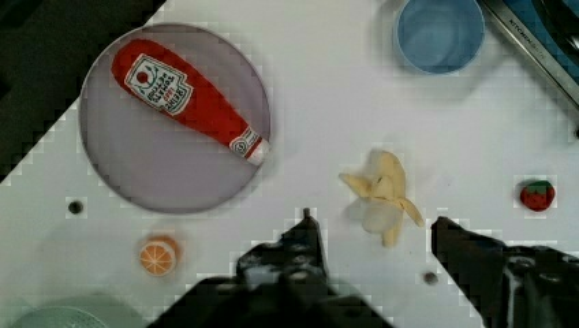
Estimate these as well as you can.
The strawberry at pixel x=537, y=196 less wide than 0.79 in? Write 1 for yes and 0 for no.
0

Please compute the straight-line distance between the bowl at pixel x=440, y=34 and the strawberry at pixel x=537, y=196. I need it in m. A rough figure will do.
Roughly 0.26 m

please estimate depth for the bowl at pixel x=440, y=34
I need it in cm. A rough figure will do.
Roughly 57 cm

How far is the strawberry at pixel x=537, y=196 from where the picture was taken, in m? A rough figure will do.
Roughly 0.58 m

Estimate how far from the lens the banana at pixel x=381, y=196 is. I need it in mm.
Roughly 571 mm

